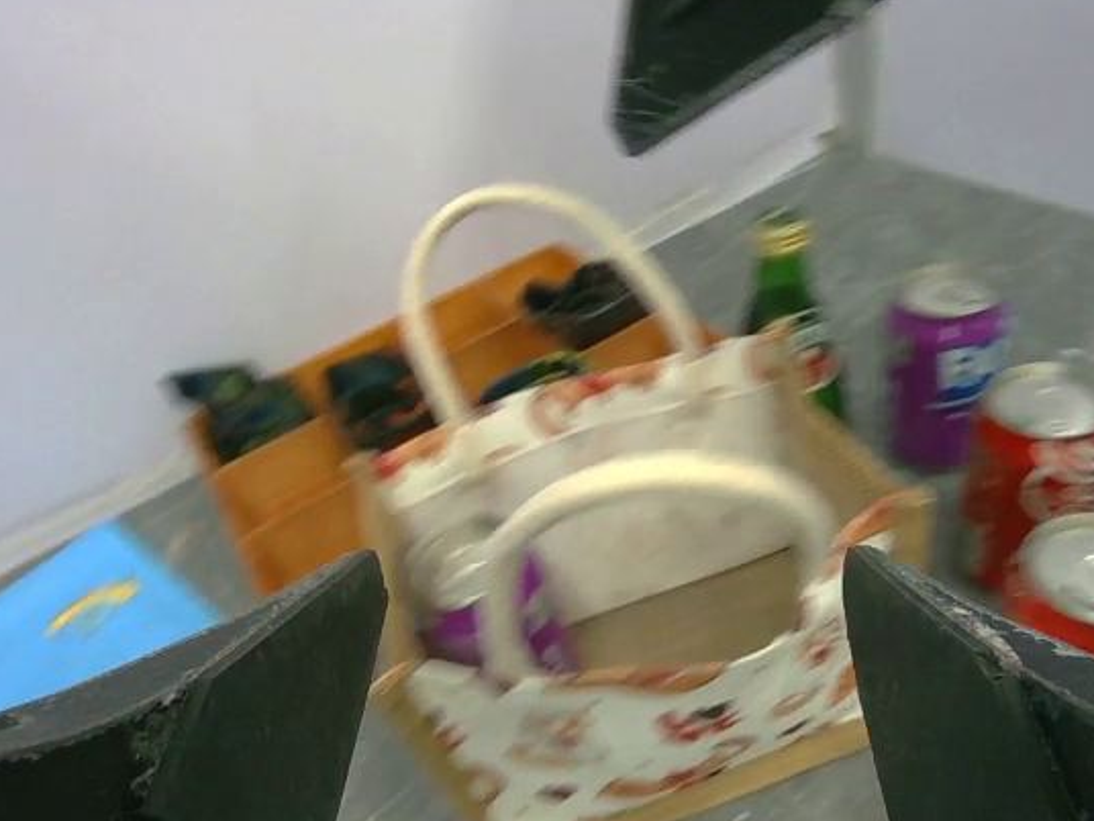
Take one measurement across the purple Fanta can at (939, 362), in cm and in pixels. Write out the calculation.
Real span ~ 12.0 cm
Edge pixels: (919, 468), (957, 270)
Span in pixels = sqrt((957 - 919)**2 + (468 - 270)**2) = 202 px
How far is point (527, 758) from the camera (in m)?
0.301
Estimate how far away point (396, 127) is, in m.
0.608
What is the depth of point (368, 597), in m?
0.138
